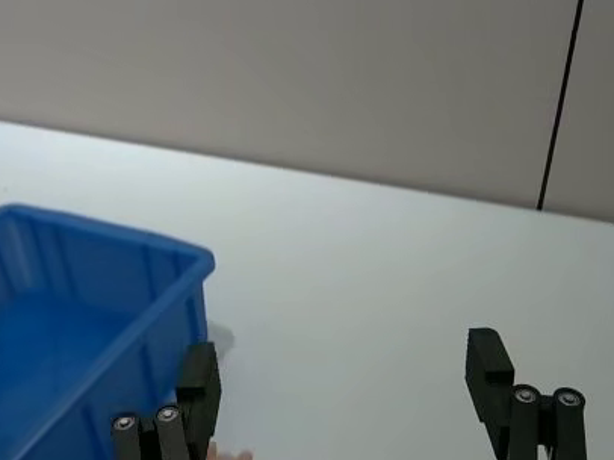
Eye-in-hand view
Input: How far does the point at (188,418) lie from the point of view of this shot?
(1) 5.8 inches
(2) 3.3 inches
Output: (1) 5.8 inches
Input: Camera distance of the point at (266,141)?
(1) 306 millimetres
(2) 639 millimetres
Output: (2) 639 millimetres
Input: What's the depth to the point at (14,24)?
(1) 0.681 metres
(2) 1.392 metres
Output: (1) 0.681 metres
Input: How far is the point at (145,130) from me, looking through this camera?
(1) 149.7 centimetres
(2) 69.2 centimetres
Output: (2) 69.2 centimetres
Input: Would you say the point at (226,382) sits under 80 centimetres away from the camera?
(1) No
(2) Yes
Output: (2) Yes
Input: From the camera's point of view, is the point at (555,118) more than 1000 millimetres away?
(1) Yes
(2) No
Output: (2) No
